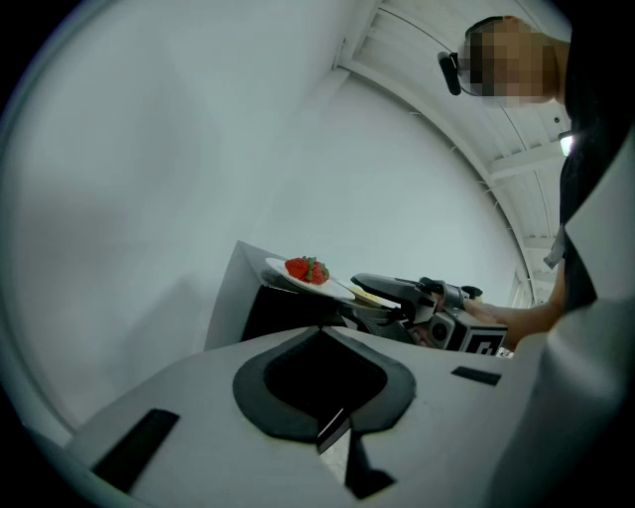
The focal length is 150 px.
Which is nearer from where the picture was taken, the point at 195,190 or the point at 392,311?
the point at 392,311

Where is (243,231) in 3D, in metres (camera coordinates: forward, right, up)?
(0.820, -0.441, 0.128)

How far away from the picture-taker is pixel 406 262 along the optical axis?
3.490 ft

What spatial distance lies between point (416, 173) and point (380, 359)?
144.9 centimetres

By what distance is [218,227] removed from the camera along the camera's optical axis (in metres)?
0.776

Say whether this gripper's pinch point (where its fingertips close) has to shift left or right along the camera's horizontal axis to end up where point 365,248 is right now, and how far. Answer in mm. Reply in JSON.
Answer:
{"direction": "right", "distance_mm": 311}

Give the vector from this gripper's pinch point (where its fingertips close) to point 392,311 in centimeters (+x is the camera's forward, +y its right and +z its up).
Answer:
(22.6, 17.5, -9.0)

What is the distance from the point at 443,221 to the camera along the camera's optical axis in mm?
1119

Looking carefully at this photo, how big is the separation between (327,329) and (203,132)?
74.5 centimetres

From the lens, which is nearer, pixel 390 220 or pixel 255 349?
pixel 255 349

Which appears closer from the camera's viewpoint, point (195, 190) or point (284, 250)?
point (195, 190)

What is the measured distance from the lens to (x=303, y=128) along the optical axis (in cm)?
84.9

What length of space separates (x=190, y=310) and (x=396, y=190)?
1595 millimetres

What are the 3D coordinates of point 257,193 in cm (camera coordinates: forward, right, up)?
(82.3, -36.6, 35.6)

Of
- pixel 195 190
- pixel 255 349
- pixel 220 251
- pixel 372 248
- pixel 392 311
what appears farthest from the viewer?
pixel 372 248

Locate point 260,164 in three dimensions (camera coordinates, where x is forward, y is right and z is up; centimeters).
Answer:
(81.2, -36.0, 55.4)

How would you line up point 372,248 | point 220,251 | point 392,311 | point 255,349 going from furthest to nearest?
point 372,248 > point 220,251 > point 392,311 > point 255,349

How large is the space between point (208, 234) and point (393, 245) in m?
1.206

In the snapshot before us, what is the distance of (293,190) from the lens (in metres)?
0.874

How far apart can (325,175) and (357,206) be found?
29.6 centimetres

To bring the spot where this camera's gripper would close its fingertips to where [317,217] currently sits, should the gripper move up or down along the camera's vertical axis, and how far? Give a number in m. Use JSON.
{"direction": "up", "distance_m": 0.276}

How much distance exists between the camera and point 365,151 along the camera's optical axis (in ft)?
3.111

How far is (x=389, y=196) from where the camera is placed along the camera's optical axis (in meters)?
1.001

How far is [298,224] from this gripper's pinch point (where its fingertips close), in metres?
0.828

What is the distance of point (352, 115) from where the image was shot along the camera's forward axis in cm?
91.2

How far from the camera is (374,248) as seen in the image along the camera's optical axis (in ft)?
3.289

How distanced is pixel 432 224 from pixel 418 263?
366 mm
